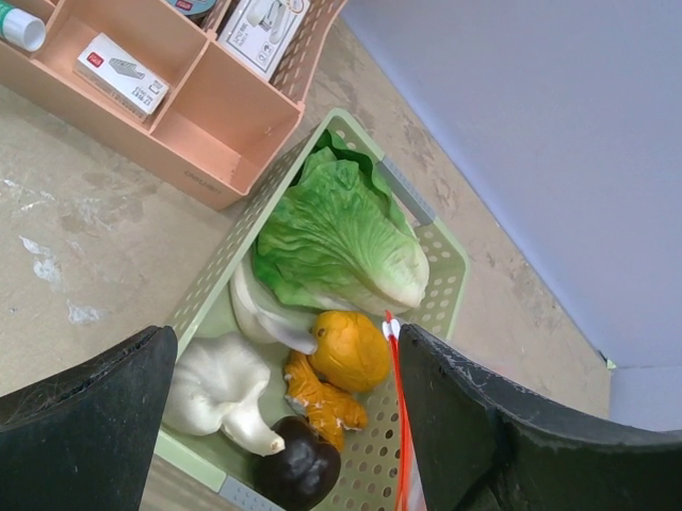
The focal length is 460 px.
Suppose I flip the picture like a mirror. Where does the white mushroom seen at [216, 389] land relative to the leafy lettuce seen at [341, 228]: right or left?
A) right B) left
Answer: A) right
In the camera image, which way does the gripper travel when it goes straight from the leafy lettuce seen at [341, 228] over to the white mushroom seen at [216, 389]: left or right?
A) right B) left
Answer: B) left
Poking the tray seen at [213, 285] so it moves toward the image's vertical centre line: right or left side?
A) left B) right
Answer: A) left
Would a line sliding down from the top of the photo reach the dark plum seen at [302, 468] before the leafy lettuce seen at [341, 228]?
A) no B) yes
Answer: A) no
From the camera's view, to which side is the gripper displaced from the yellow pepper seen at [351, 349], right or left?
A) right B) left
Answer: B) left
